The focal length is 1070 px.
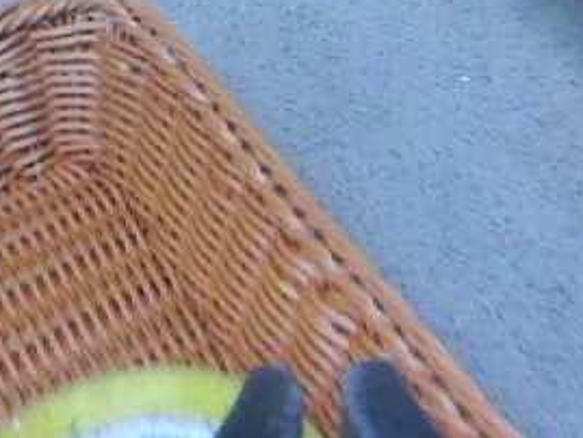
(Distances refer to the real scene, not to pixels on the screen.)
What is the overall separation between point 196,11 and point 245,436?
41.9 centimetres

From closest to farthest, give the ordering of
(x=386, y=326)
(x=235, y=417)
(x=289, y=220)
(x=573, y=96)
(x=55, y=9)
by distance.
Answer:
(x=235, y=417) < (x=386, y=326) < (x=289, y=220) < (x=55, y=9) < (x=573, y=96)

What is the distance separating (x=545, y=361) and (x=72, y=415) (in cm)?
16.4

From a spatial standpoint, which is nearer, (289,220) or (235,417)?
(235,417)

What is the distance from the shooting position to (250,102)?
459mm

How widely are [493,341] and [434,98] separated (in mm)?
125

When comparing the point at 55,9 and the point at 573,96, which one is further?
the point at 573,96

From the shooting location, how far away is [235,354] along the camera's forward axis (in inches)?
13.94

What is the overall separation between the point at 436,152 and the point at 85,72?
0.14 m

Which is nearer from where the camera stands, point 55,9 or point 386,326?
point 386,326

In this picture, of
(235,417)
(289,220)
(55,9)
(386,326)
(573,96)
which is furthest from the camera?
(573,96)

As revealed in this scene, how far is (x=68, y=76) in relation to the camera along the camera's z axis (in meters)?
0.41

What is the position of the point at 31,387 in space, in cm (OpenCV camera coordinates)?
(-8.5, 5.5, 35.5)

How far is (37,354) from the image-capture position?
0.36 m

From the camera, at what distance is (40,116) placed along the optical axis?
412mm

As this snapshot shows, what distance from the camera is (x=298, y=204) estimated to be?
1.079ft

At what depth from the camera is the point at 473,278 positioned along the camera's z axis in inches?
15.36

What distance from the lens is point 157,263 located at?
1.270 ft

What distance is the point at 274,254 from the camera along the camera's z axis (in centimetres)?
33.2

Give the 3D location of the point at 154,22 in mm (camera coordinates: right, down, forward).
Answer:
(-49, -71, 385)

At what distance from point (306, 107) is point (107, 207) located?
10.2 centimetres

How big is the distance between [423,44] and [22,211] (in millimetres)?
192

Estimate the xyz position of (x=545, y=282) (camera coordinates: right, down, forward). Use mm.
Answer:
(92, 23, 387)
